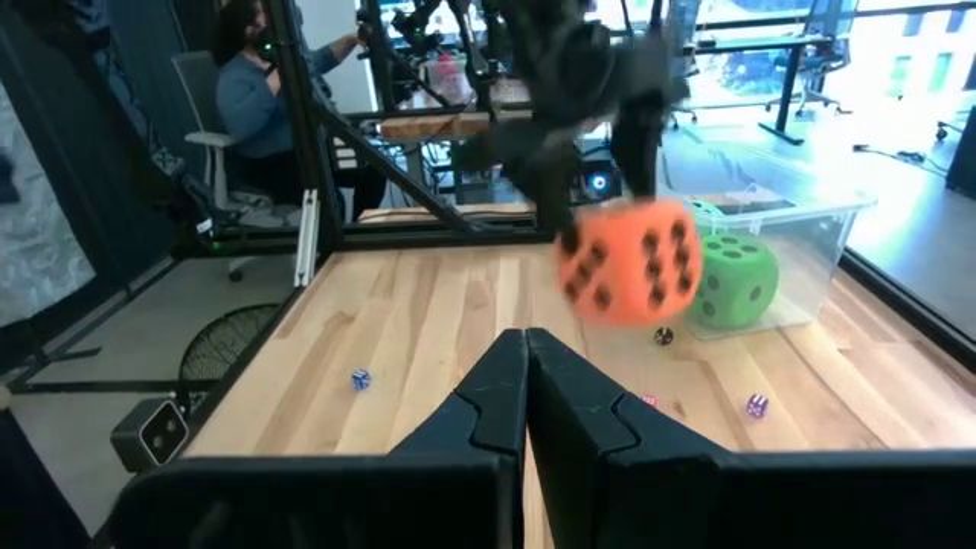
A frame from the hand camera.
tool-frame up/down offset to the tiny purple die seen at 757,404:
Down 204 mm.
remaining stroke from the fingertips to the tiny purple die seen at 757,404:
265 mm.
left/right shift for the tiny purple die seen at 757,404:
Right 224 mm.
